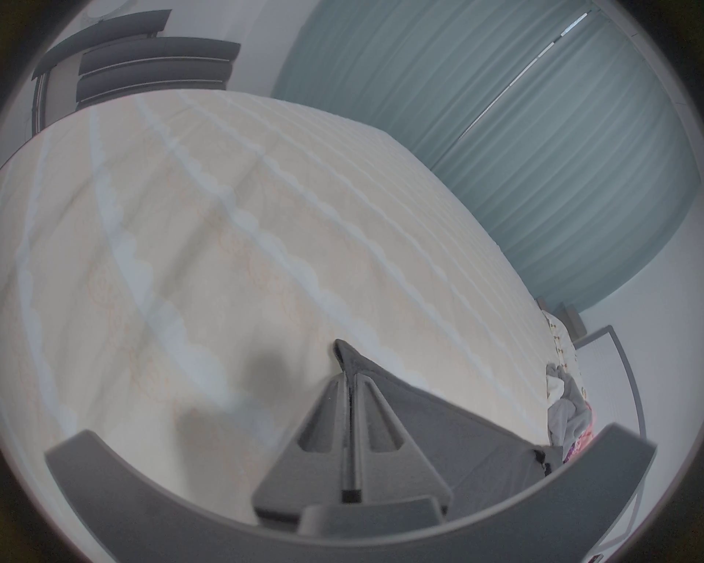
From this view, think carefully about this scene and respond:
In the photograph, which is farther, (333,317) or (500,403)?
(500,403)

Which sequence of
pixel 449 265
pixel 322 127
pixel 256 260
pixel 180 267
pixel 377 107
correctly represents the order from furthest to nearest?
pixel 377 107 > pixel 322 127 > pixel 449 265 > pixel 256 260 > pixel 180 267

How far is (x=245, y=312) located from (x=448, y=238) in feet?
1.172

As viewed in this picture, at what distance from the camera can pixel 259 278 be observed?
4.14 inches

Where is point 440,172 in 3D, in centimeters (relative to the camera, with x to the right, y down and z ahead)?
(60.0, -72.8, 109.8)

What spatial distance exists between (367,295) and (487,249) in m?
0.628

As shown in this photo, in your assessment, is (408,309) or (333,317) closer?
(333,317)

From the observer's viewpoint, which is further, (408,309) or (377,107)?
(377,107)

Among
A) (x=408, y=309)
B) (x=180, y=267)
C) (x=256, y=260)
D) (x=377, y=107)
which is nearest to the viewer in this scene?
(x=180, y=267)

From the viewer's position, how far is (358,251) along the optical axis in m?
0.166

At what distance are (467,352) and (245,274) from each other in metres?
0.219

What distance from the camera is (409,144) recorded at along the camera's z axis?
43.17 inches

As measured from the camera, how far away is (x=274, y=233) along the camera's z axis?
0.127 metres

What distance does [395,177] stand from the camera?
0.370m

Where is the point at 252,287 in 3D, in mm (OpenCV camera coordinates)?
(-56, 4, 100)

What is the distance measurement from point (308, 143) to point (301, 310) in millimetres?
263

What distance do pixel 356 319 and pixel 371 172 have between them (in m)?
0.285

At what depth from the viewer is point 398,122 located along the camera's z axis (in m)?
1.044

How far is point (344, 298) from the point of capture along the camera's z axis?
0.429ft

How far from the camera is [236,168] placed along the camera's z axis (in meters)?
0.140

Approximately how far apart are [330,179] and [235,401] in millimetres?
230

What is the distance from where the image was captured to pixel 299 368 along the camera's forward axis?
0.092 metres

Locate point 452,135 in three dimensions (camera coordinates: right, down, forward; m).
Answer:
(0.645, -0.932, 0.935)
